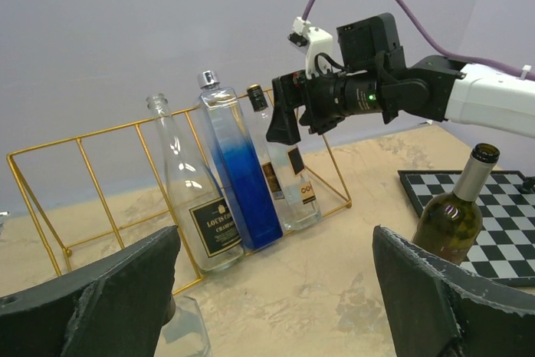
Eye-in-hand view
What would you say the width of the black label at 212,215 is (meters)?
0.058 meters.
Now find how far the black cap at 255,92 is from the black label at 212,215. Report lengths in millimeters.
245 millimeters.
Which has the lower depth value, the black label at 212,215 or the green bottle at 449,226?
The green bottle.
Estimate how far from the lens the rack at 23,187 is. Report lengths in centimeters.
46.9 centimeters.
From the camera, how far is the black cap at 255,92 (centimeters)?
61.1 centimeters.
